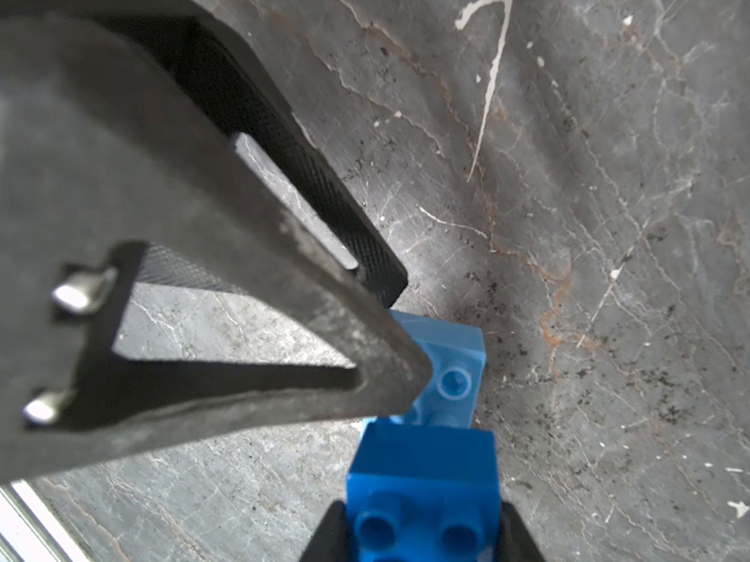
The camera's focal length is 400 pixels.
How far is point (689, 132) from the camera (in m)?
0.162
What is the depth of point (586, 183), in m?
0.170
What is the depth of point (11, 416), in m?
0.059
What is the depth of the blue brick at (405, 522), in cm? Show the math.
Actual size ≈ 3.0 cm
Edges: (350, 522), (498, 524)
Apparent size = √((498 − 350)² + (524 − 522)²) = 148 px
Distance from the camera = focal length × actual size / apparent size = 400 × 3.0 / 148 = 8.1 cm
